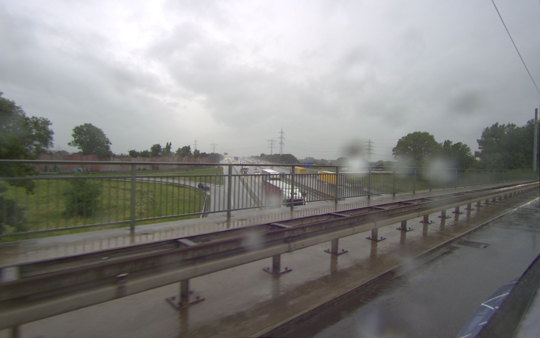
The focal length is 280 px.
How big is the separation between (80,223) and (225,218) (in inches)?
628

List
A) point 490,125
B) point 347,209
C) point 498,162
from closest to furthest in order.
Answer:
1. point 347,209
2. point 498,162
3. point 490,125

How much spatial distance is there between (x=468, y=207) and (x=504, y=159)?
2232 inches

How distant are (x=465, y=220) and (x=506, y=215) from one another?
3.00 m

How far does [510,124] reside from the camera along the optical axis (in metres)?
55.4

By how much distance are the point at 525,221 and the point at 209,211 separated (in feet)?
123

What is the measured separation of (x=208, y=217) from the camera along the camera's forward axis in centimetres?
3739

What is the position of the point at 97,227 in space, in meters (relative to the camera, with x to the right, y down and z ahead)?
(-16.33, 5.76, 27.05)

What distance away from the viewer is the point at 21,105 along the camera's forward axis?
7676cm

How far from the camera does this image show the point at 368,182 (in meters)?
11.5

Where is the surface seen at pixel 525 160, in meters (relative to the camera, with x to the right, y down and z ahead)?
(48.63, -0.94, 52.37)

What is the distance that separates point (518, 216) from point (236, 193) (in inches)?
347

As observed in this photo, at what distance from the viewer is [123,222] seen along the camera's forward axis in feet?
102

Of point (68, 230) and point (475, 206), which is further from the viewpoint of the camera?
point (68, 230)

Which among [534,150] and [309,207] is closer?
[309,207]

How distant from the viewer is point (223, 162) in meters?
6.90

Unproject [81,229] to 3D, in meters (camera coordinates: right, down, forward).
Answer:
(-17.53, 5.78, 26.41)

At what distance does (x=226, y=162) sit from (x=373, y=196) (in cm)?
765

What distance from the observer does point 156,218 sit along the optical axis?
35502 millimetres

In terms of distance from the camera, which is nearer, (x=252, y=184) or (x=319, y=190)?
(x=252, y=184)

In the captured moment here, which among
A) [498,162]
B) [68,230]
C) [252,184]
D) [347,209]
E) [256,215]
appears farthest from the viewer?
[498,162]

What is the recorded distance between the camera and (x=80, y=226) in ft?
88.6

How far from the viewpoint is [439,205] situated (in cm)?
684
